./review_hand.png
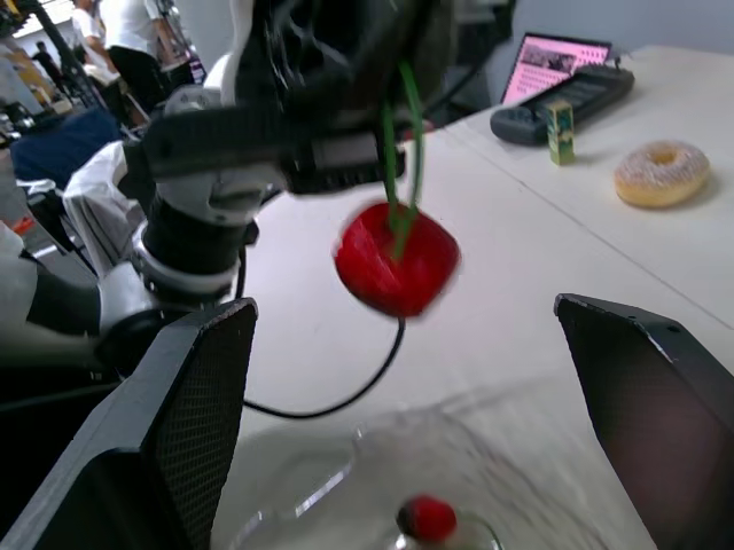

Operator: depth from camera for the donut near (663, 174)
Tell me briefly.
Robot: I'd estimate 411 mm.
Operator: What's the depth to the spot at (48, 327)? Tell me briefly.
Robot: 262 mm or so.
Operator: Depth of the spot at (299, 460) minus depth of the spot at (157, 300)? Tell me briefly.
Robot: 55 mm more distance.
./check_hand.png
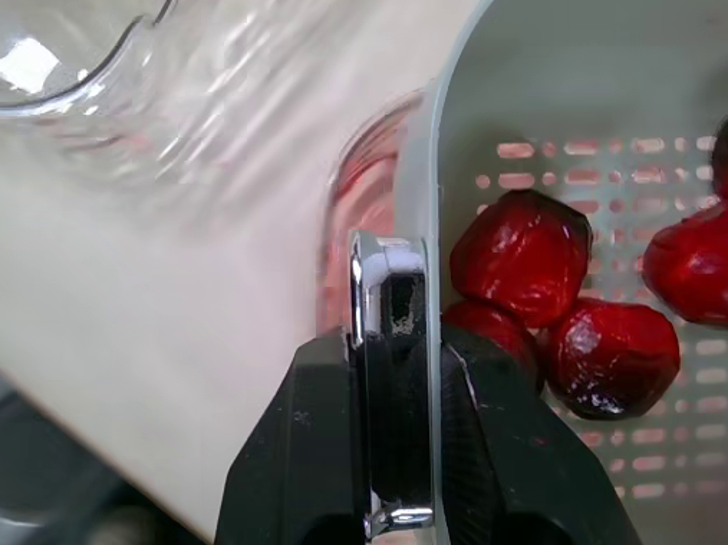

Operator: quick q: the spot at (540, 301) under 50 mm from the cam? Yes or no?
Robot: no
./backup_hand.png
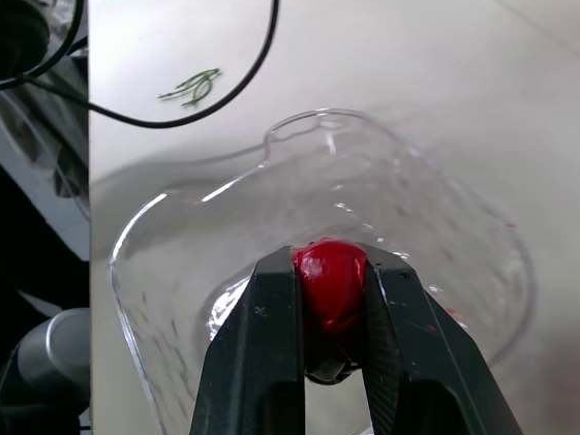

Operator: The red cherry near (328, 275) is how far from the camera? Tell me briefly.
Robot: Close to 76 mm.
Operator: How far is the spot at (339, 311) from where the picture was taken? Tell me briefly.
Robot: The camera is 74 mm from the spot at (339, 311).
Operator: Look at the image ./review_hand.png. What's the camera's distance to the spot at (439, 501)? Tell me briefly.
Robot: Depth: 255 mm.
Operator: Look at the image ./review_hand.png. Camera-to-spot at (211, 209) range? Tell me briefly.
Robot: The spot at (211, 209) sits about 250 mm away.
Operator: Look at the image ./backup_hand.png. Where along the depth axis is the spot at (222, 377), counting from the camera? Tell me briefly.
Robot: 60 mm or so.
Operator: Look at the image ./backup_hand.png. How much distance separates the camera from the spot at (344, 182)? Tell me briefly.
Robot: 274 mm from the camera.
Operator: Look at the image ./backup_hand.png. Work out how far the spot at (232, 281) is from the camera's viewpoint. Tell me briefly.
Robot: That's 253 mm.
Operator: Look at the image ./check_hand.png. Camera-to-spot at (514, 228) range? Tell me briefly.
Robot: 127 mm or so.
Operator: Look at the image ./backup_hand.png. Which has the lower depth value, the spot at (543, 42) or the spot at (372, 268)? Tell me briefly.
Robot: Going with the spot at (372, 268).
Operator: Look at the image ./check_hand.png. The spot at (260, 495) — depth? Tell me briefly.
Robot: About 59 mm.
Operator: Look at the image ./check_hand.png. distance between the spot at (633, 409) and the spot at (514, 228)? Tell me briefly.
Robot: 50 mm
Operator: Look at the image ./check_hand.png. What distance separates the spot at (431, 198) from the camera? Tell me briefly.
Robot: Close to 78 mm.
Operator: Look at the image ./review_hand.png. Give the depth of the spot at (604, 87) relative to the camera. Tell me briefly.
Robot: 600 mm.
